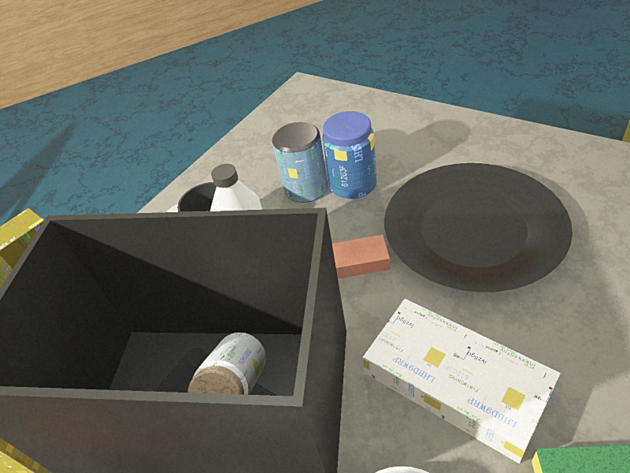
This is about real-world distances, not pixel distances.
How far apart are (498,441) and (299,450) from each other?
0.22 meters

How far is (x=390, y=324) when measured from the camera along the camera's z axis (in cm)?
60.0

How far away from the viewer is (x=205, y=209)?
2.551 ft

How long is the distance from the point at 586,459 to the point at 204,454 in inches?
14.02

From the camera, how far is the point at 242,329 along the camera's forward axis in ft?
2.15

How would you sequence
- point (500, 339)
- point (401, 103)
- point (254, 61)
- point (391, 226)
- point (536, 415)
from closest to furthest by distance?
point (536, 415) → point (500, 339) → point (391, 226) → point (401, 103) → point (254, 61)

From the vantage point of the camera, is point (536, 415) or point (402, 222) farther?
point (402, 222)

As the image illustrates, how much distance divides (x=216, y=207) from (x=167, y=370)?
216 millimetres

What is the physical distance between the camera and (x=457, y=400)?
0.53 meters

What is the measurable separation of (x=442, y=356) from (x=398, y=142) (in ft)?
1.48

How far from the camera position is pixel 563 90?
2115 mm

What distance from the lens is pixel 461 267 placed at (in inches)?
26.98

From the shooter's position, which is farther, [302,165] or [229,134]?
[229,134]

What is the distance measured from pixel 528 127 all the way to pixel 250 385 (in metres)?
0.66

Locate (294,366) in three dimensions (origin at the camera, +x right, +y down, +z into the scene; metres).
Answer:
(-0.025, 0.159, 0.621)

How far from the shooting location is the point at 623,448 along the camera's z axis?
0.48 m

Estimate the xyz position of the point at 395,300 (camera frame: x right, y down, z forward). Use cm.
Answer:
(10.7, 8.5, 67.0)

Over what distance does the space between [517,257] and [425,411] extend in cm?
25.5

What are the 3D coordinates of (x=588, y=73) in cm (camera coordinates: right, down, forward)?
(117.3, -69.7, 217.2)

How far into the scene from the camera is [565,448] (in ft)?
1.60

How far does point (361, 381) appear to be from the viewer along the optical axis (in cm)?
59.8

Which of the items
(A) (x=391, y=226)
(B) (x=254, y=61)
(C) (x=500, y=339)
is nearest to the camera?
(C) (x=500, y=339)
